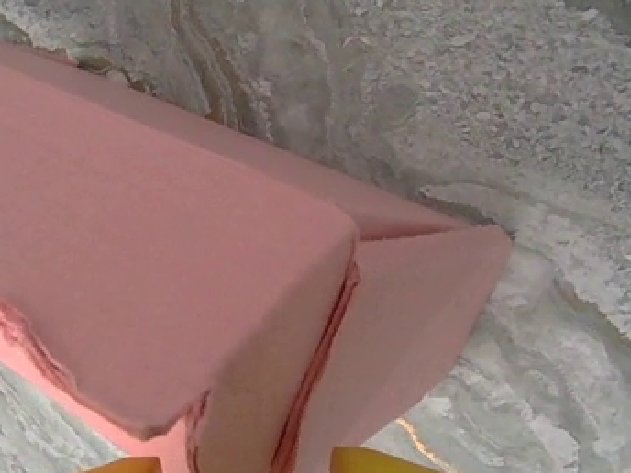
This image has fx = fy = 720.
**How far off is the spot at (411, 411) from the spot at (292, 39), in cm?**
10.8 cm

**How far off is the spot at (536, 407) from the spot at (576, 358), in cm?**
1.6 cm

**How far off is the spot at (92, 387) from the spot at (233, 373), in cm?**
1.6 cm

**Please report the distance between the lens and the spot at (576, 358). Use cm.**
17.7 cm

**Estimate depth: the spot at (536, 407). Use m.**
0.181 m

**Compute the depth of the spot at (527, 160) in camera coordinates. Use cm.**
18.1 cm

